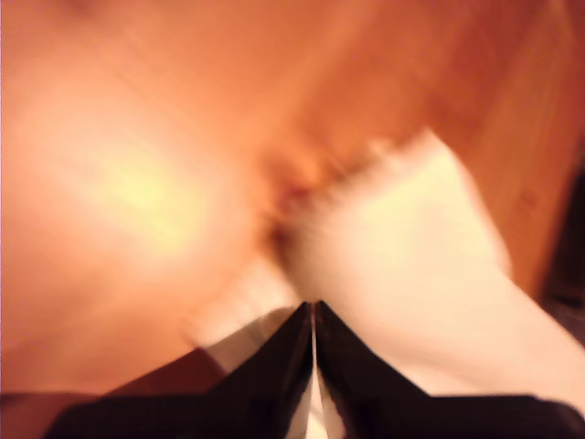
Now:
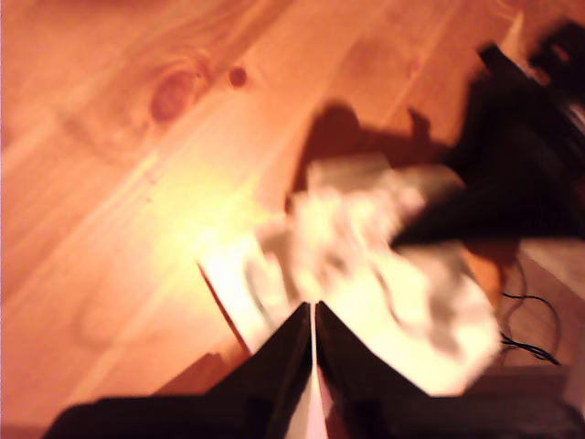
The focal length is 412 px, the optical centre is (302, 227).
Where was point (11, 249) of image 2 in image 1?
out of view
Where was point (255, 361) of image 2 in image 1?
on the gripper
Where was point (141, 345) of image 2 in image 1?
[124, 325]
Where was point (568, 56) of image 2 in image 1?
out of view
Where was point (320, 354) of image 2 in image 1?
on the gripper
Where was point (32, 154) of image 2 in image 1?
out of view
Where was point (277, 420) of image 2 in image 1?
on the gripper
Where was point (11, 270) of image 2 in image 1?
out of view
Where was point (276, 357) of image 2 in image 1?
on the gripper
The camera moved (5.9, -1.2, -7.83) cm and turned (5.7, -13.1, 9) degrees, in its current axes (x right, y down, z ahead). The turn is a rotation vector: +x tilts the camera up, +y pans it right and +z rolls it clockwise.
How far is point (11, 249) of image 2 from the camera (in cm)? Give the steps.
Match in image 1: out of view, so can't triangulate
Depth by eye ≈ 18.4 cm
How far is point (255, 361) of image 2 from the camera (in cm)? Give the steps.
Match in image 1: it moves with the camera, so can't triangulate
Depth by eye ≈ 9.3 cm
